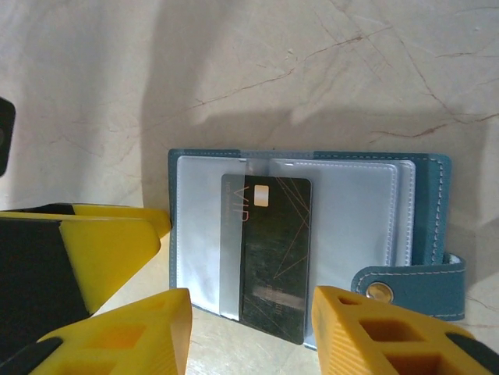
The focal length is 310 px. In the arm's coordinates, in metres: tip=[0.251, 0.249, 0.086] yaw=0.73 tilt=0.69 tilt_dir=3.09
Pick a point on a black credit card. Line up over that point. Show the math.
Black credit card: at (277, 258)
Going straight down, the gripper lands at: (319, 259)
Gap right in the image ≈ -0.022 m
Gap up in the image ≈ -0.001 m
Image right, in the arm's axes = (cos(yaw), sin(yaw)) = (cos(0.73), sin(0.73)) = (0.745, 0.667)
Image up, in the arm's axes = (-sin(yaw), cos(yaw)) = (-0.667, 0.745)
Move = gap right * image right + gap up * image up = -0.022 * (0.745, 0.667) + (-0.001) * (-0.667, 0.745) = (-0.016, -0.015) m
Goal = tip + move = (0.251, 0.249) + (-0.016, -0.015) = (0.235, 0.234) m
Distance to move = sqrt((-0.016)^2 + (-0.015)^2) = 0.022 m
Already lined up (within 0.02 m)? 0.022 >= 0.02, so no
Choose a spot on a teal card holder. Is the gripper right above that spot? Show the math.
Teal card holder: at (433, 195)
Going straight down, the gripper lands at: (319, 259)
Gap right in the image ≈ 0.049 m
Gap up in the image ≈ 0.032 m
Image right, in the arm's axes = (cos(yaw), sin(yaw)) = (cos(0.73), sin(0.73)) = (0.745, 0.667)
Image up, in the arm's axes = (-sin(yaw), cos(yaw)) = (-0.667, 0.745)
Move = gap right * image right + gap up * image up = 0.049 * (0.745, 0.667) + 0.032 * (-0.667, 0.745) = (0.015, 0.057) m
Goal = tip + move = (0.251, 0.249) + (0.015, 0.057) = (0.266, 0.306) m
Distance to move = sqrt(0.015^2 + 0.057^2) = 0.059 m
Lined up (within 0.02 m)? 0.059 >= 0.02, so no
